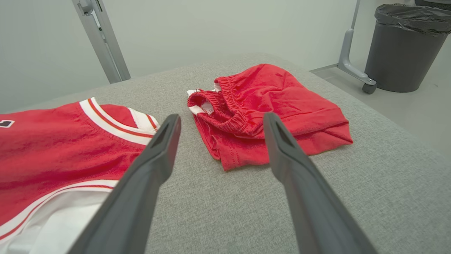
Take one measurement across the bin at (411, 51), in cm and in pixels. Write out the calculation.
True size ≈ 37.0 cm
Opposite edges: (405, 92), (419, 6)
Size in the image = √((419 − 405)² + (92 − 6)²) = 87 px
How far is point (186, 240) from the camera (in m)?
0.175
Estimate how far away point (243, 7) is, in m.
0.745
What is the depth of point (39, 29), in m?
0.588
